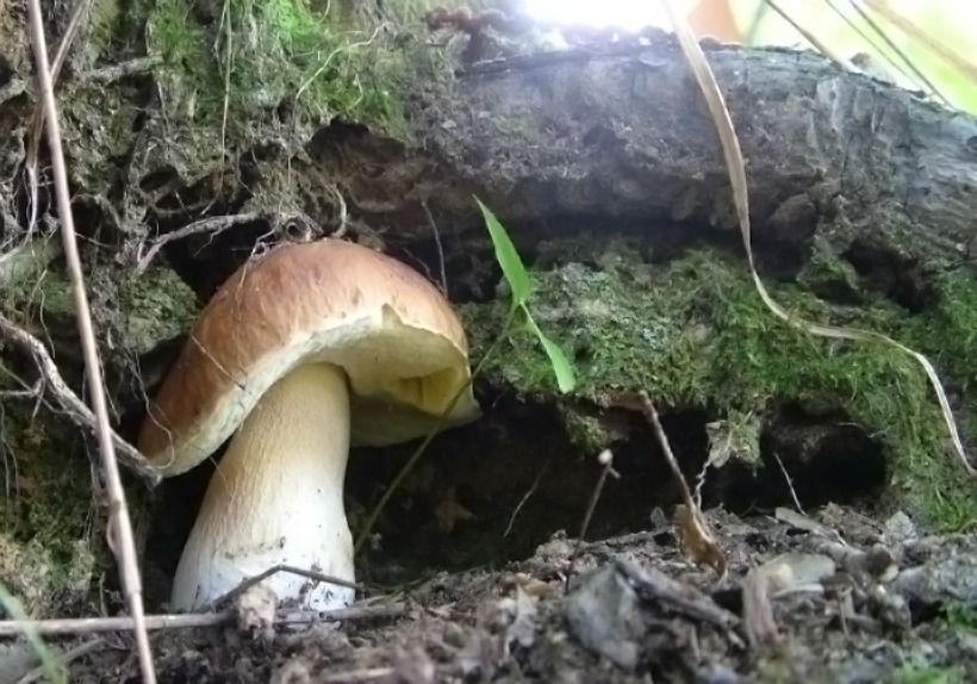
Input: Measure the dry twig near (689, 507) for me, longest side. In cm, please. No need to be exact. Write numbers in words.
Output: Six centimetres.
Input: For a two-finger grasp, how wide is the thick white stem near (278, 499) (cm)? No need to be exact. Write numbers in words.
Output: Five centimetres.
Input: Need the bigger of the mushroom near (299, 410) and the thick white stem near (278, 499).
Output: The mushroom.
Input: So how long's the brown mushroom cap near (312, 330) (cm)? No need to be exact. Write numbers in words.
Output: Ten centimetres.
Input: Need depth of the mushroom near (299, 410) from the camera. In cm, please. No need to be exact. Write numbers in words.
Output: Fifty-two centimetres.
